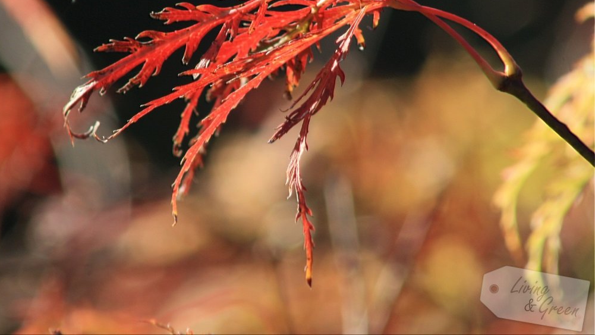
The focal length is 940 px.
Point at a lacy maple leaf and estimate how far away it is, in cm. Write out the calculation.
Location: (263, 37)
Endpoints: (70, 97), (477, 26)
Size in the image = √((477 - 70)² + (97 - 26)²) = 413 px
Real size ≈ 8.0 cm
Depth = focal length · real size / size in the image = 940 · 8.0 / 413 = 18.2 cm
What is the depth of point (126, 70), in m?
0.179
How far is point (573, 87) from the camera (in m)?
0.235
